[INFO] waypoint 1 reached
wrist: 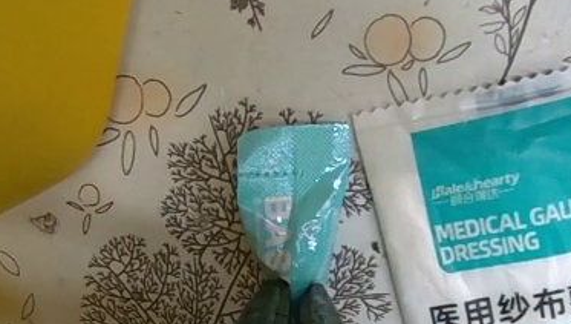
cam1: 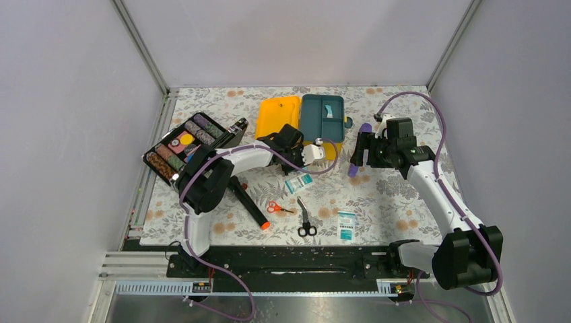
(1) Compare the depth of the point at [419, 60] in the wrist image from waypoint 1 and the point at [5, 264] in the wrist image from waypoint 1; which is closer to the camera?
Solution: point at [419, 60] in the wrist image from waypoint 1
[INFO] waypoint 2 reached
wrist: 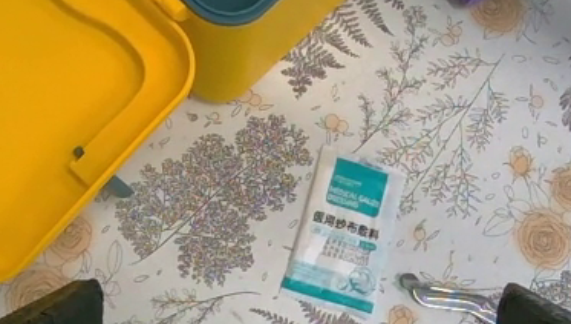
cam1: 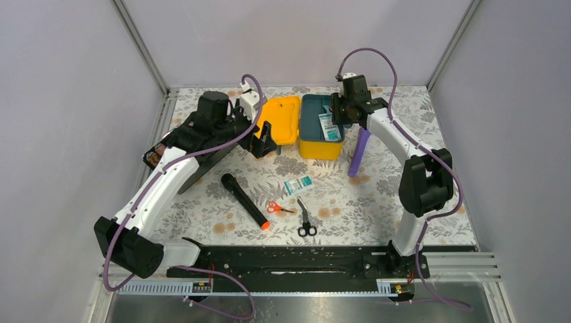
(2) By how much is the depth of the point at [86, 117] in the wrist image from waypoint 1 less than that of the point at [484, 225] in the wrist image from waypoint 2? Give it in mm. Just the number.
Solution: 296
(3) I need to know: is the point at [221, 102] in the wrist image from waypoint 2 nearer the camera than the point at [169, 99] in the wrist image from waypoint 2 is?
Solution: No.
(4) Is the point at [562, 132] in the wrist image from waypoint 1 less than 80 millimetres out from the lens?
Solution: No.
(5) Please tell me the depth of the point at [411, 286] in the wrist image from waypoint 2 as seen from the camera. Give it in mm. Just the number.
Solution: 418
